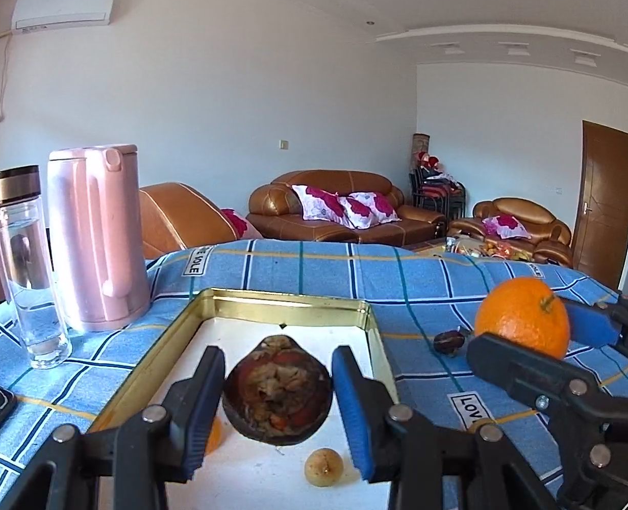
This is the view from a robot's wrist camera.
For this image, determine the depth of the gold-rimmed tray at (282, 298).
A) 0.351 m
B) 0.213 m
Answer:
A
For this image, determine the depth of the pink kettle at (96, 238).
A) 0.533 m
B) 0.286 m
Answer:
B
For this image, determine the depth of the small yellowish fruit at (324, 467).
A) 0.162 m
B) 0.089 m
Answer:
A
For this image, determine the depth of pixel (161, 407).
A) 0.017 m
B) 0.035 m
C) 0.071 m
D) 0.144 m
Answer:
C
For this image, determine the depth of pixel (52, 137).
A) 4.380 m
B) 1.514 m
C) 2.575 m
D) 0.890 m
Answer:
B
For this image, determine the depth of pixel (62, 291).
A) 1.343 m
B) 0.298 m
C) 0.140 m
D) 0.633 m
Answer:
B
